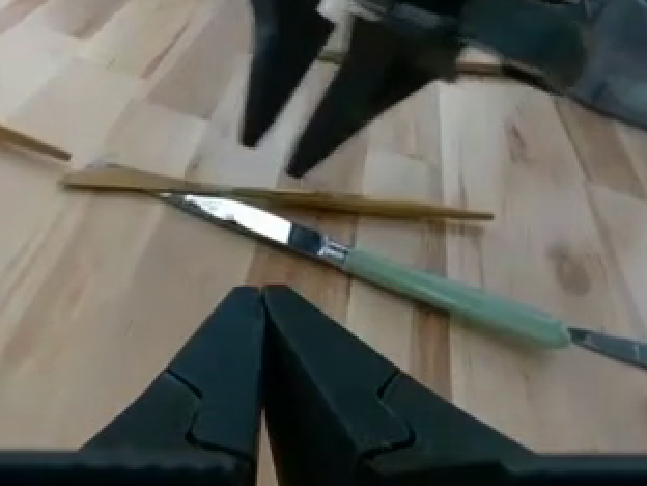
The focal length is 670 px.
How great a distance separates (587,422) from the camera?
28.6 centimetres

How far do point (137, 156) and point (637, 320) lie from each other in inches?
9.86

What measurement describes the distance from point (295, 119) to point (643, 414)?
22.0 cm

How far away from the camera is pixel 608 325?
0.339 m

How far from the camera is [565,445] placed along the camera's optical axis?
274 mm

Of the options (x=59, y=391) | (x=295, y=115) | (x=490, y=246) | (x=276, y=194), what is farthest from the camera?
(x=295, y=115)

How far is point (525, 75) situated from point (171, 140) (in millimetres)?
304

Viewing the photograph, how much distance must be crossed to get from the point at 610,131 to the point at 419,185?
20.8 centimetres

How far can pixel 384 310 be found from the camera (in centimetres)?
29.5

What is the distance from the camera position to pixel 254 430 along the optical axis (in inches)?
2.51

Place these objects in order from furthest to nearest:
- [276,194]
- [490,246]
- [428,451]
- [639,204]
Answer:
1. [639,204]
2. [490,246]
3. [276,194]
4. [428,451]

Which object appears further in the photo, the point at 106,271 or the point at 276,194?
the point at 276,194

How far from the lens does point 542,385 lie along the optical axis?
0.964 ft

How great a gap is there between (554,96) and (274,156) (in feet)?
0.891

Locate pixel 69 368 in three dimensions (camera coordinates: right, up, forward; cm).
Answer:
(-8.6, -4.3, 22.0)

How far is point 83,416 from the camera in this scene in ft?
0.689

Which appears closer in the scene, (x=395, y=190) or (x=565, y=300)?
(x=565, y=300)

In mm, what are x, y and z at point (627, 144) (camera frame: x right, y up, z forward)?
(207, 69, 503)

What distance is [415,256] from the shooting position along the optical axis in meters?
0.331

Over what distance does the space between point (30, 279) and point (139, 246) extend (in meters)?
0.049

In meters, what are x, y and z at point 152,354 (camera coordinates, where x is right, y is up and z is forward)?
(-0.061, -0.040, 0.236)

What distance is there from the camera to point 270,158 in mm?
353

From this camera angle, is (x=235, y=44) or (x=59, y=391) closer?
(x=59, y=391)
